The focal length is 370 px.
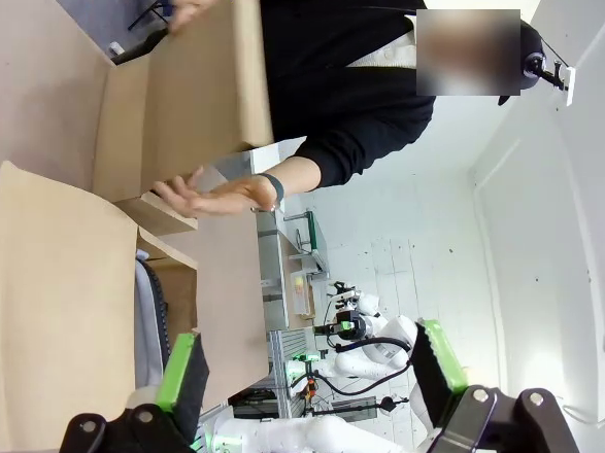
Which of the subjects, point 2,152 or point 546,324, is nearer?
point 2,152

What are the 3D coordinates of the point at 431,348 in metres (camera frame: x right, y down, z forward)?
(0.044, 0.041, 0.118)

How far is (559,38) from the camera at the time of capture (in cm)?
168.4

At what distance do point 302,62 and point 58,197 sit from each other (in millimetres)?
554

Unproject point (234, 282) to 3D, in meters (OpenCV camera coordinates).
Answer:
(-0.185, 0.153, 1.000)

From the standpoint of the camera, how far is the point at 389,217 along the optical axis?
3454 millimetres

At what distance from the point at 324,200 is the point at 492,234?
1.63 metres

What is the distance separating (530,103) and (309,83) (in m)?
2.29

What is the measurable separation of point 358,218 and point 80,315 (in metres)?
3.27

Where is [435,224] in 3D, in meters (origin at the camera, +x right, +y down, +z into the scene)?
(1.251, -0.021, 3.370)

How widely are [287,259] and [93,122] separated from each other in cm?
167.0

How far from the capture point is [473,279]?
3137 mm

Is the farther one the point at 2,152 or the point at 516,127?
the point at 516,127

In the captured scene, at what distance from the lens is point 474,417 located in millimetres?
79

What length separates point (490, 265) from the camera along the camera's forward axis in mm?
3142

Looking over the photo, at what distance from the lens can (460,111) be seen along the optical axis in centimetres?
269.7

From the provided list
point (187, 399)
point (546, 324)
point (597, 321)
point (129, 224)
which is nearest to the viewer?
point (187, 399)

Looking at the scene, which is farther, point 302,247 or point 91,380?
point 302,247

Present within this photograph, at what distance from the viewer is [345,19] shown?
2.176 feet

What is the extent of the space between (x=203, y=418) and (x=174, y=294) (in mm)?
551

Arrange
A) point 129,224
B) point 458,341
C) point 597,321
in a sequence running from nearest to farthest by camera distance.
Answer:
point 129,224 → point 597,321 → point 458,341

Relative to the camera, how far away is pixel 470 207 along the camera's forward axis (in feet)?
11.10

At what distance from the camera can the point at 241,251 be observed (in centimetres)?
110.8
